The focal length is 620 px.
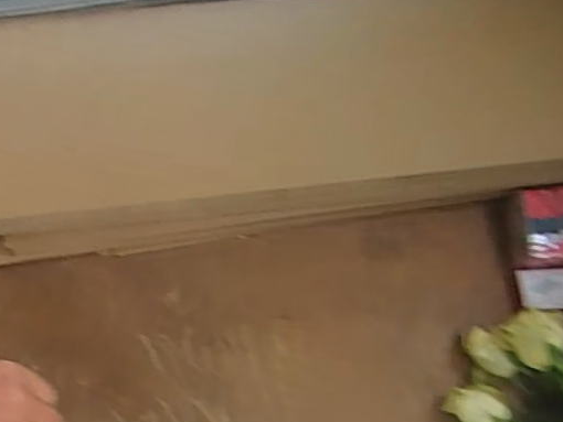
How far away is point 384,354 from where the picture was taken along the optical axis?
567 millimetres

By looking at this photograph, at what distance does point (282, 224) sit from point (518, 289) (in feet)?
0.764

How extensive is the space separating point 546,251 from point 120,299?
40.1 centimetres

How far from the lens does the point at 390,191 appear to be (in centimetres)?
58.8

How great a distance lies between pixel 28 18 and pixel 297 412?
1.485ft

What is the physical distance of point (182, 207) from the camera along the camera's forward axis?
531 millimetres

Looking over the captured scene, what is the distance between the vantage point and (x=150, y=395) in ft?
1.707

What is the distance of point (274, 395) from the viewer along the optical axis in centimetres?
54.0

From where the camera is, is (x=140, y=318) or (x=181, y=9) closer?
(x=140, y=318)

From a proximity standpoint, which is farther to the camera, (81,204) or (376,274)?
(376,274)

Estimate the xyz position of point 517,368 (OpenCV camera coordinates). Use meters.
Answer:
(0.204, 0.139, 0.561)

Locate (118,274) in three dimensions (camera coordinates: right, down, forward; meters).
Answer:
(-0.152, 0.060, 0.559)

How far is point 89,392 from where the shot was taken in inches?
20.12

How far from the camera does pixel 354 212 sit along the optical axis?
60.8 centimetres

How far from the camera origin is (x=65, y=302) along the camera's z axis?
1.759 ft

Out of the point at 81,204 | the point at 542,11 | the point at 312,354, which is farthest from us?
the point at 542,11

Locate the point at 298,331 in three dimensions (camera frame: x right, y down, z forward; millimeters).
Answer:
(14, 111, 567)

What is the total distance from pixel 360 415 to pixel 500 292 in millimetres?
184

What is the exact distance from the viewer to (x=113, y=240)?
0.552 m

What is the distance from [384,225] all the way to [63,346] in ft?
1.075

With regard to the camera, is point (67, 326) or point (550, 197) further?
point (550, 197)

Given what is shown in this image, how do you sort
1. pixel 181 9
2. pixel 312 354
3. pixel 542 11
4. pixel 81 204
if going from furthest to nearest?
1. pixel 542 11
2. pixel 181 9
3. pixel 312 354
4. pixel 81 204

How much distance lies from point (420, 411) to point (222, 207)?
249 millimetres
